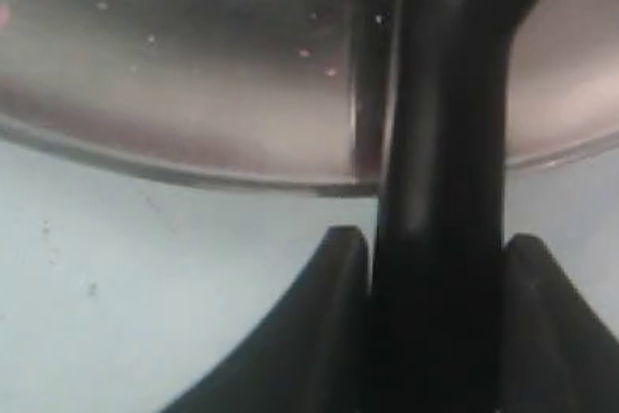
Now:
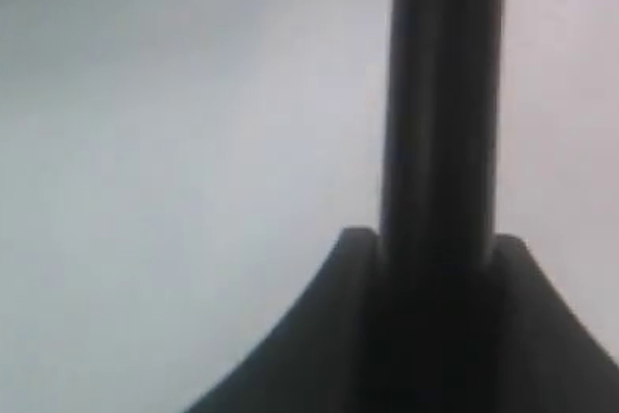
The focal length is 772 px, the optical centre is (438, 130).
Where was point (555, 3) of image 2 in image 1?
out of view
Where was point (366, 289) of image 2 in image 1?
on the gripper
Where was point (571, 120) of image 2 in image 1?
out of view
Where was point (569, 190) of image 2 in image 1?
out of view
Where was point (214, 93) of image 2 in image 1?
hidden
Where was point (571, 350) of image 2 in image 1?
on the gripper
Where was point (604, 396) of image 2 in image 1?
on the gripper
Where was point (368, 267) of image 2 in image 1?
on the gripper
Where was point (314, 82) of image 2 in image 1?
out of view
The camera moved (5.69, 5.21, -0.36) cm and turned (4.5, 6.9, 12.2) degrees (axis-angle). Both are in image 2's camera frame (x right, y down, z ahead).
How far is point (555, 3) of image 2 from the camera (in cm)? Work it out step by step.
Same point in image 1: out of view, so can't triangulate
Depth ≈ 19.7 cm
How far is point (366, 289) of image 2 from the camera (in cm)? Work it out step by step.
Same point in image 1: it moves with the camera, so can't triangulate
Depth ≈ 10.3 cm
